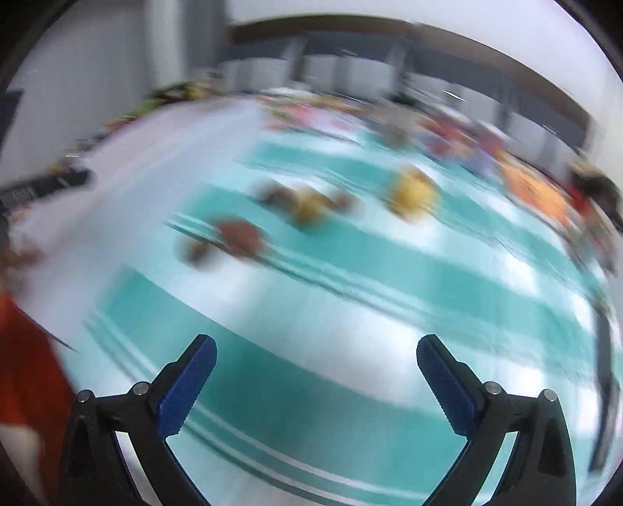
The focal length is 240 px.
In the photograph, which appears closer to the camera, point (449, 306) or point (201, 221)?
point (449, 306)

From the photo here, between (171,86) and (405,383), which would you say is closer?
(405,383)

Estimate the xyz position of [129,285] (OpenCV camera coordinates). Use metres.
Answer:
(-0.227, 0.021, 0.227)

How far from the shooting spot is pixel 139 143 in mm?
397

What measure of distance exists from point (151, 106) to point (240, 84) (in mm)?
642

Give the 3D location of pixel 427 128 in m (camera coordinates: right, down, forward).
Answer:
(0.233, -0.288, 0.395)

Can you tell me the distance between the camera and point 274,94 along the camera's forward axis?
1.064m

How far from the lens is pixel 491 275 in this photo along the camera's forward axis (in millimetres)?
248

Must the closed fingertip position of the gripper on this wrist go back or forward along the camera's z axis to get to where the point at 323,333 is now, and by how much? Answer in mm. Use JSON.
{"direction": "forward", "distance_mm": 76}

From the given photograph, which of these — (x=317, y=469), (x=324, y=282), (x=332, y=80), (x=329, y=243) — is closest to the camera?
(x=317, y=469)

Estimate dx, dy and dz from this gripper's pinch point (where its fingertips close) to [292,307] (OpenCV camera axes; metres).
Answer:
(-0.022, 0.000, 0.090)

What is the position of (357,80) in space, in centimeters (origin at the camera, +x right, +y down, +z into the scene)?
(22.1, -97.3, 95.2)

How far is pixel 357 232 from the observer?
0.932 feet

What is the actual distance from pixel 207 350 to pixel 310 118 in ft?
1.694

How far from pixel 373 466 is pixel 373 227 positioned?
258 mm

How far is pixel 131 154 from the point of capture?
387mm

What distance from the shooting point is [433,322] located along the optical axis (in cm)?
21.2

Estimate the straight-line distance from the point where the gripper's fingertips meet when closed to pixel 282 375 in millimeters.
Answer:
77

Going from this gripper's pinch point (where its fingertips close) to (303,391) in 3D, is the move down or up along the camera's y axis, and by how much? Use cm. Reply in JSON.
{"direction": "down", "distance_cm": 6.2}

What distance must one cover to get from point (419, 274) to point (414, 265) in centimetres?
1.4

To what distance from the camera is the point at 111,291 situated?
21.9 centimetres

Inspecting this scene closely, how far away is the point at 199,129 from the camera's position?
271mm

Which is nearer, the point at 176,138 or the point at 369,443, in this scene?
the point at 369,443

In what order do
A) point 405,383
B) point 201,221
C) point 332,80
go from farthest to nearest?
1. point 332,80
2. point 201,221
3. point 405,383

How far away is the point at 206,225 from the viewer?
28.8cm

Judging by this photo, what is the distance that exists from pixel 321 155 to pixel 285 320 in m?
0.325

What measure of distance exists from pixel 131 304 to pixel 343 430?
25.1 cm
